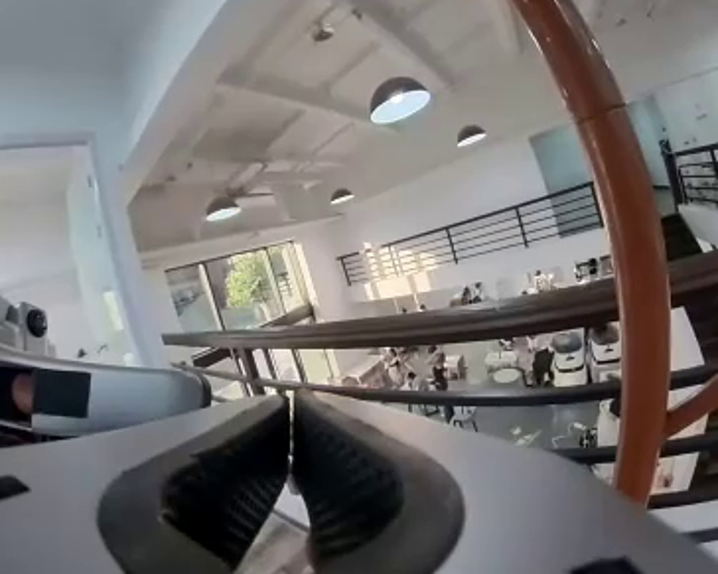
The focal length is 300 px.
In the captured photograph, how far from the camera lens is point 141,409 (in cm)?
11.1

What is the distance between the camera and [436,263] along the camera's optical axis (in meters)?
6.58

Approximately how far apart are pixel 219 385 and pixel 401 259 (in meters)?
4.74

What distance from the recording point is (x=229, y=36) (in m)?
0.86

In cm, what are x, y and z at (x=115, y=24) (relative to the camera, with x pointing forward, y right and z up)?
(124.0, -175.3, 198.1)

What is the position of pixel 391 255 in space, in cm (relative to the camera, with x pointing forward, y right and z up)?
(693.4, 75.7, 71.5)

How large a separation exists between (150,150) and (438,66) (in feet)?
15.92

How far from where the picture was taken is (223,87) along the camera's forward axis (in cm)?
282.0

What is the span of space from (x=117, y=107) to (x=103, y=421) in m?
2.43

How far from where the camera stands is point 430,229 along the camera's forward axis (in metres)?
6.39

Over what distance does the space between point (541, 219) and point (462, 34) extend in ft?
11.85

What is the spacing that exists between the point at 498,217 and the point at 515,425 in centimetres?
379.6

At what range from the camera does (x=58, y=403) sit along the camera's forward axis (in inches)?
3.36

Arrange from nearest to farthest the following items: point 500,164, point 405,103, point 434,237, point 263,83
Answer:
point 405,103 → point 263,83 → point 500,164 → point 434,237

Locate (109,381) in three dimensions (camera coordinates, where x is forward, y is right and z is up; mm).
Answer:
(102, -107, -47)

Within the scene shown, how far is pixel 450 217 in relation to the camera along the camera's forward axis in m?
6.15

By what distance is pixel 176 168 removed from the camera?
3843mm

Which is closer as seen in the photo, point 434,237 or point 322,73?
point 322,73

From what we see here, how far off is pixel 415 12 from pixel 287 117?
2.36m

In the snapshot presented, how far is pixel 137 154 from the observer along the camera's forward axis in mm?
1437

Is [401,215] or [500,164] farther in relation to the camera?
[401,215]

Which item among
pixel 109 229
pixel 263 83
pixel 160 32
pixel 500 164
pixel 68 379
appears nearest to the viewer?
pixel 68 379

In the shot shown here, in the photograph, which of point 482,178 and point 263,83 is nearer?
point 263,83
